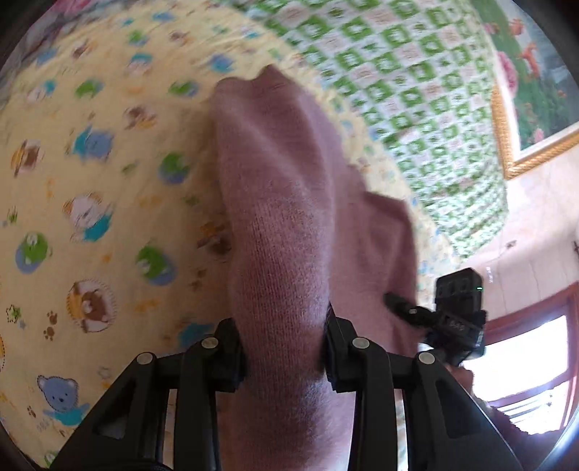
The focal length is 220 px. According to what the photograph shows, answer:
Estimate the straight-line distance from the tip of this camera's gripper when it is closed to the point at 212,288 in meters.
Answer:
0.048

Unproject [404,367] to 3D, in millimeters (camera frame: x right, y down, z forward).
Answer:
(46, 47, 67)

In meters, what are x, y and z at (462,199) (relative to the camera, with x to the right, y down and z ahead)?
(0.511, -0.129, 0.482)

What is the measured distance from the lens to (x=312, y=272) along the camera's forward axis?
0.086m

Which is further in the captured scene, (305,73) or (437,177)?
(437,177)

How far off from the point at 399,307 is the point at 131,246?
23.7 cm

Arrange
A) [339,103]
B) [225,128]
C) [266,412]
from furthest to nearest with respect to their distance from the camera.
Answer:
1. [339,103]
2. [225,128]
3. [266,412]

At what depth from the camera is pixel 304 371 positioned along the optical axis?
0.246ft

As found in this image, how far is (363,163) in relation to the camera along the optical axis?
312mm

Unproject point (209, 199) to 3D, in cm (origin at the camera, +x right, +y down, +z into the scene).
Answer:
(-5.5, -3.3, 15.3)

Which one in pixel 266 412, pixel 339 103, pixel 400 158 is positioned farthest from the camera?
pixel 400 158

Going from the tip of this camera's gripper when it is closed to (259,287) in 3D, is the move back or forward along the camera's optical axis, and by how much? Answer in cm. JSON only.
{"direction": "back", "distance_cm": 5.1}

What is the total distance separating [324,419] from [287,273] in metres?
0.071

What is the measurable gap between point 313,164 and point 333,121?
0.223m

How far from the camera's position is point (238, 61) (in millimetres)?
182

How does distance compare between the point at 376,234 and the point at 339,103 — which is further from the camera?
the point at 339,103

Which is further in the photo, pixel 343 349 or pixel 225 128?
pixel 225 128

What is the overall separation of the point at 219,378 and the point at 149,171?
0.133 metres

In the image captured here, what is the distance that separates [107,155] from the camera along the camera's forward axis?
10.4cm

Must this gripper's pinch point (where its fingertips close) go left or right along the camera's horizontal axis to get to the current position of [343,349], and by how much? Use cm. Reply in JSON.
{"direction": "right", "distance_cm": 2.3}

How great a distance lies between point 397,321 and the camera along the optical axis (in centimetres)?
20.1

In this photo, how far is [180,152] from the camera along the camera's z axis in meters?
0.143

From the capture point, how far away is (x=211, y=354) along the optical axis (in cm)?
7.0

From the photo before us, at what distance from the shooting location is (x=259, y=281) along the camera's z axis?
0.080 m

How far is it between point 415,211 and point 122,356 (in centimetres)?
55.8

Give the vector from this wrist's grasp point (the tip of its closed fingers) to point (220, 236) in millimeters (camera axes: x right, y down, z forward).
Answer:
(-45, -40, 22)
